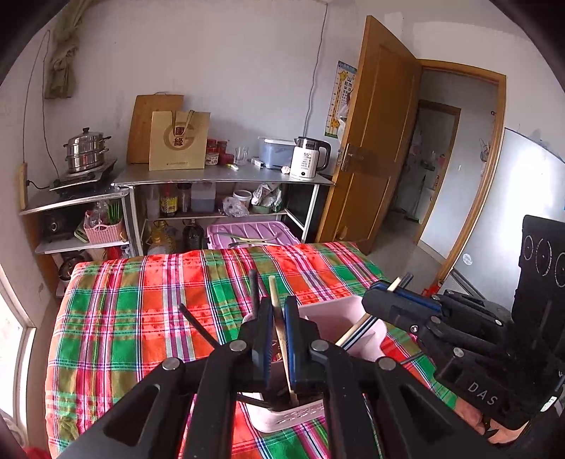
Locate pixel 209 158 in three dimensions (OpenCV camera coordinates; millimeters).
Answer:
(-417, -520, 1153)

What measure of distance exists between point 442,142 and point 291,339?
147.70 inches

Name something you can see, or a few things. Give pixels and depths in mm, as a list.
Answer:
- white kettle (307,157): 1103 mm
- purple bin (252,233): 1371 mm
- paper bag (178,141): 933 mm
- pale wooden chopstick (279,324): 112 mm
- plaid tablecloth (148,300): 338 mm
- pink utensil holder (339,323): 258 mm

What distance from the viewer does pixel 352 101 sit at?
1.023m

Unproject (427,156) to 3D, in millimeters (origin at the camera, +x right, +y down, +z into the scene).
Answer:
(2571, -1591, 2909)

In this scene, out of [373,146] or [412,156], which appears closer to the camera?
[373,146]

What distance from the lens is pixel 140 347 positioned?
257 millimetres

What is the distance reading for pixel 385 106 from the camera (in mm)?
1125

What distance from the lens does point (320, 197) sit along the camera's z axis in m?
1.346

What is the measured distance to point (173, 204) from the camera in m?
1.228

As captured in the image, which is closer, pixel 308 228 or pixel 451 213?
pixel 308 228

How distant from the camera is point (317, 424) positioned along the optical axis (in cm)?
21.6

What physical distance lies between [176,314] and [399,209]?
3785mm

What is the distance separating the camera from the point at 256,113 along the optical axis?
125.9 centimetres

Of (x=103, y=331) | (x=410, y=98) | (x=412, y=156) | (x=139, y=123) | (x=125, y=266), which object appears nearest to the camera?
(x=103, y=331)

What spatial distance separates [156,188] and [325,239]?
1.187m

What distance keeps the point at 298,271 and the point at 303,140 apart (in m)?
0.869

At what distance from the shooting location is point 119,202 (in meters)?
0.835
